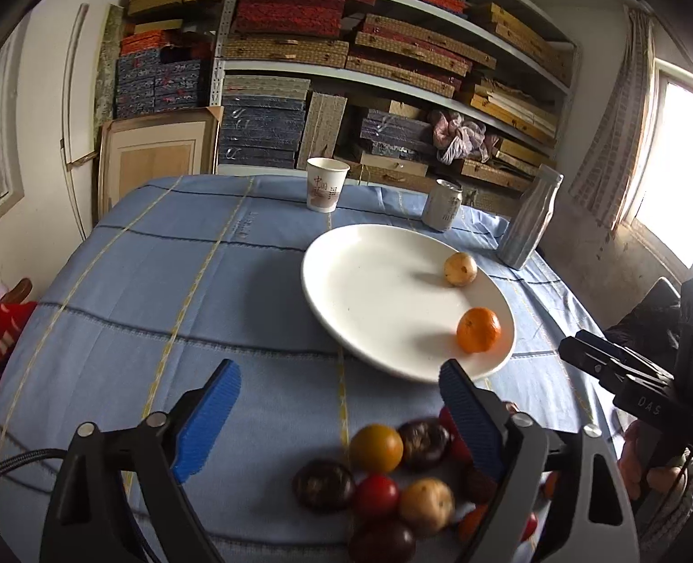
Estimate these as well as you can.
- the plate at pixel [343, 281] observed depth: 320 mm
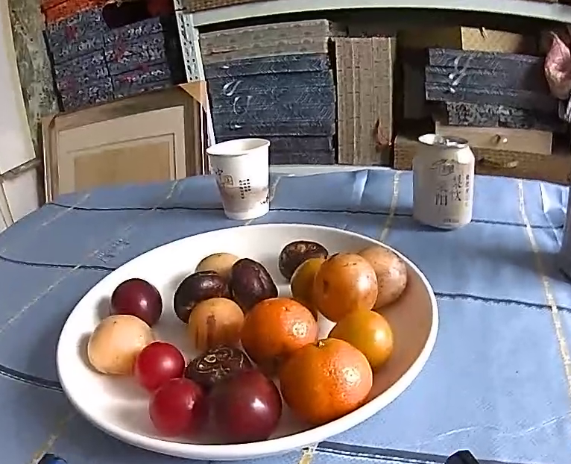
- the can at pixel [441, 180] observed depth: 441 mm
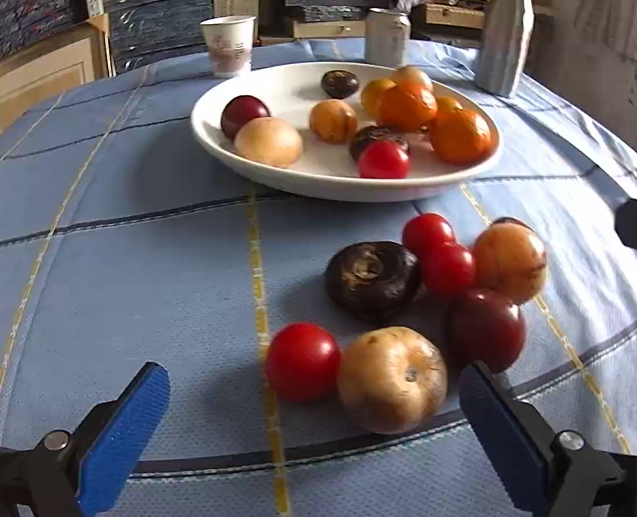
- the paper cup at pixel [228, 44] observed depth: 394 mm
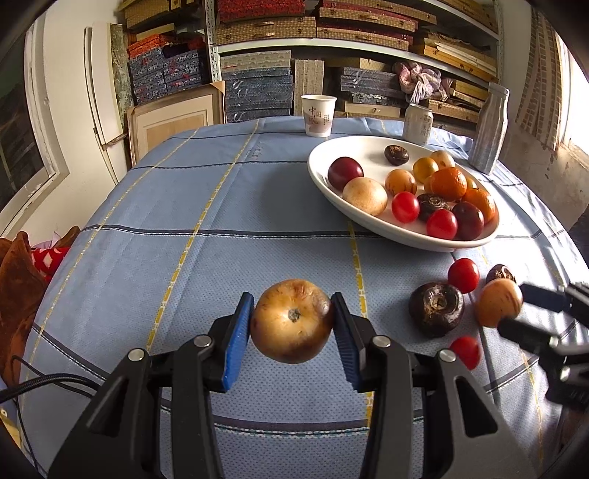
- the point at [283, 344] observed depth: 96 mm
